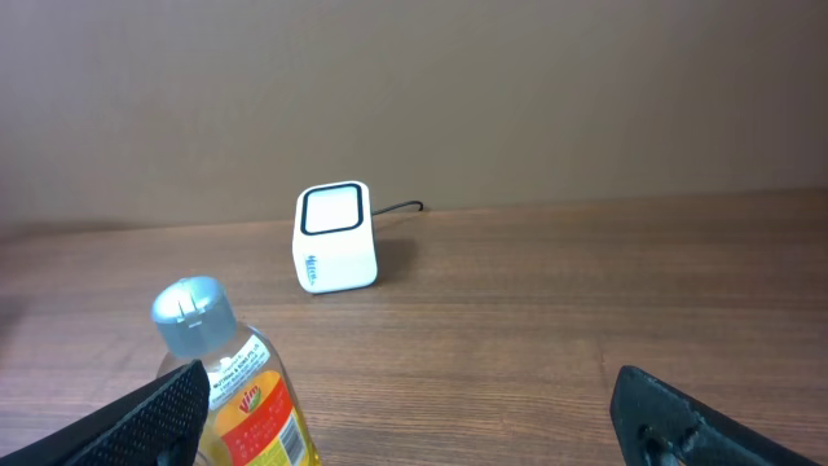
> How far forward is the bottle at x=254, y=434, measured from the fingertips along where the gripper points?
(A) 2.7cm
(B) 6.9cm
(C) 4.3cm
B
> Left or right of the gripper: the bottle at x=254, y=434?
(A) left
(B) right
A
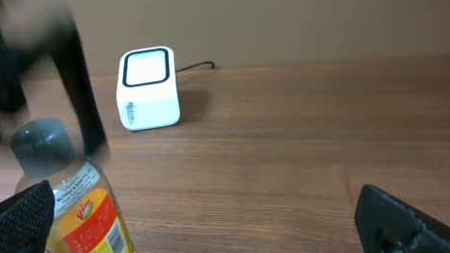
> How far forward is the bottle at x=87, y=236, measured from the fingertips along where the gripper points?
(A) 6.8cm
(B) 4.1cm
A
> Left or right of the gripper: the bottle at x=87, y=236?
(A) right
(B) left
B
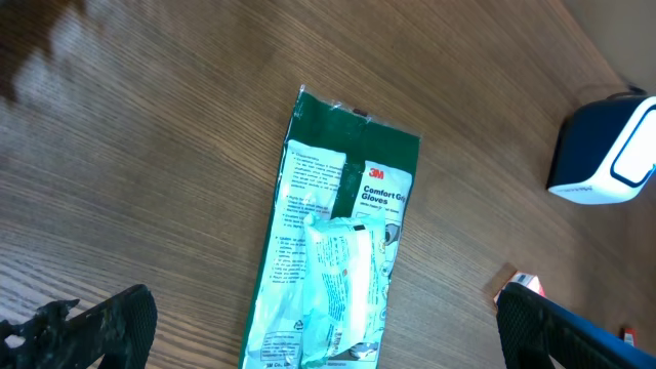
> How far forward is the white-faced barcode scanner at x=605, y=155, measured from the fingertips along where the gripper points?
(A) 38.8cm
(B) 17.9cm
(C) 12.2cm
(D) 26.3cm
D
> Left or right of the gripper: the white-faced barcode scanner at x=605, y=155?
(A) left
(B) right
B
